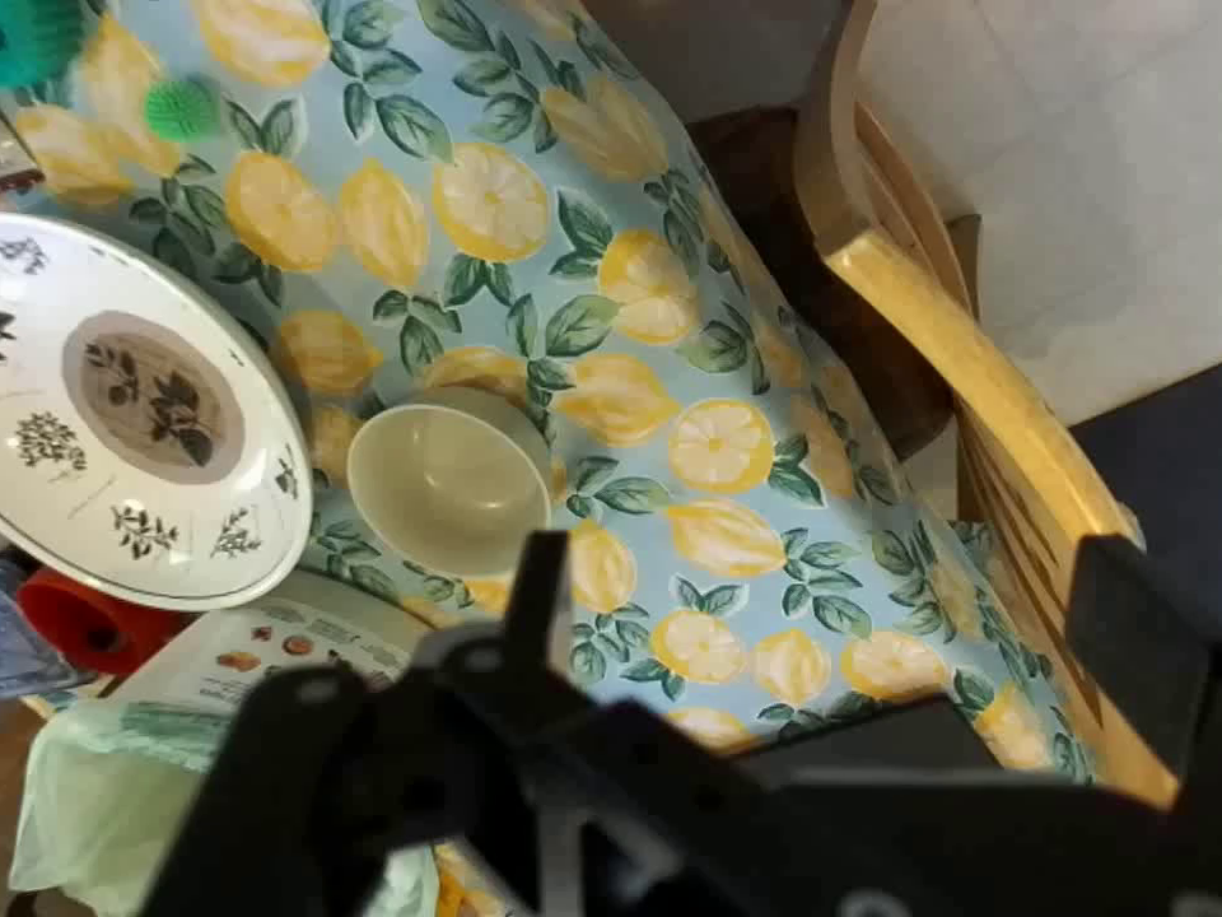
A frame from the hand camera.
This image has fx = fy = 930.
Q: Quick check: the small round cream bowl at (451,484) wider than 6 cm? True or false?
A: true
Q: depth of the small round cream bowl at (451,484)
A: 70.6 cm
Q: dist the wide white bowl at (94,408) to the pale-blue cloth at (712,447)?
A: 50.9 cm
